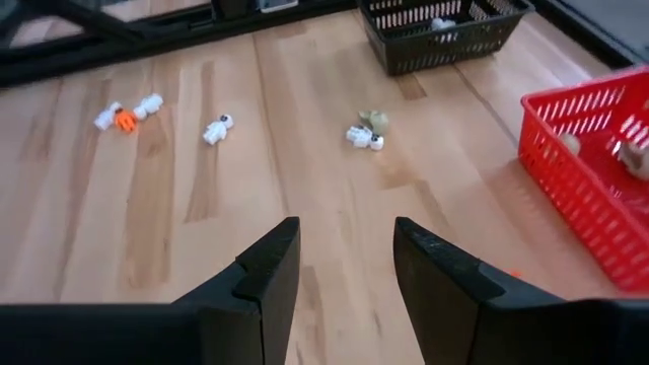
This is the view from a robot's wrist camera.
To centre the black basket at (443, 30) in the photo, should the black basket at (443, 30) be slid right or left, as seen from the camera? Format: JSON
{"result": "left"}

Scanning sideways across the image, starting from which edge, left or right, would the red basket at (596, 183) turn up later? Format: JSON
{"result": "left"}

